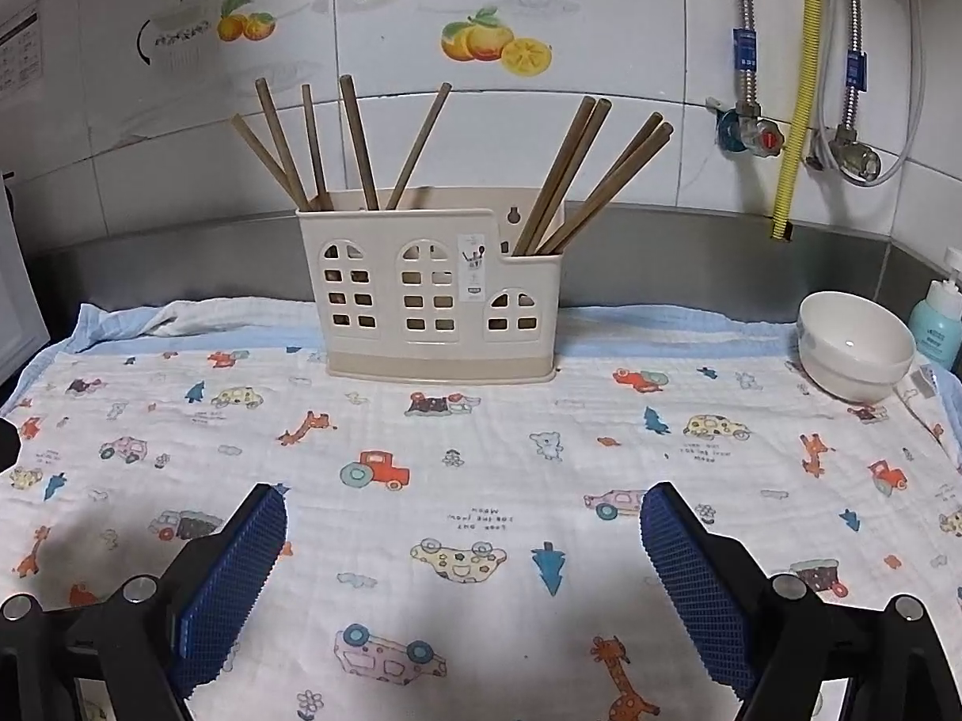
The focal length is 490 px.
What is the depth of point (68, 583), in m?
0.21
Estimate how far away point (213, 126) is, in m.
0.41
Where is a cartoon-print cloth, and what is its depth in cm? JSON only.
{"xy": [462, 650], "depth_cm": 20.0}
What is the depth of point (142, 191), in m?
0.45
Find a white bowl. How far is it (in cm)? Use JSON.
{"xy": [832, 324], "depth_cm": 37.5}
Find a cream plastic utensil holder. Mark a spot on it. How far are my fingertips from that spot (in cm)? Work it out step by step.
Where the fingertips would meet: pixel (463, 492), depth: about 12.9 cm
Cream plastic utensil holder: pixel (419, 289), depth: about 34.8 cm
Ahead = object depth - fingertip depth = 34.8 - 12.9 = 21.9 cm
Right of the fingertips: about -3.0 cm
Down from the fingertips: about -8.6 cm
Distance = sqrt(ahead^2 + right^2 + down^2) = sqrt(21.9^2 + (-3.0)^2 + (-8.6)^2) = 23.7 cm
